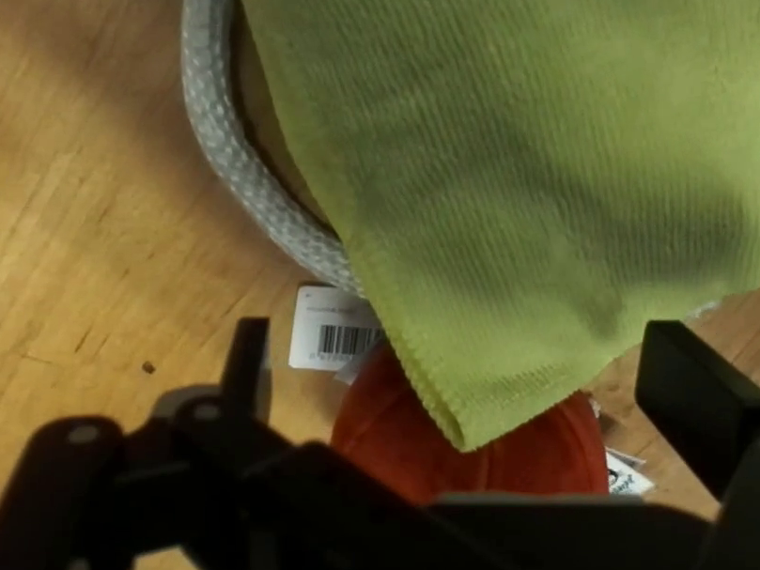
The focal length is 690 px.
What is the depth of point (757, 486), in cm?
8.9
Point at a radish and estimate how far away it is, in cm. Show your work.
Position in the image: (395, 454)
Opposite edges: (339, 408), (608, 474)
Size in the image = sqrt((608 - 339)**2 + (474 - 408)**2) = 277 px
Real size ~ 7.6 cm
Distance = focal length * real size / size in the image = 690 * 7.6 / 277 = 18.9 cm
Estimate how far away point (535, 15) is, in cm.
14.2
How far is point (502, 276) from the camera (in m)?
0.167
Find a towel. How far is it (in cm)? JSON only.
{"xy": [521, 140], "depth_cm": 15.3}
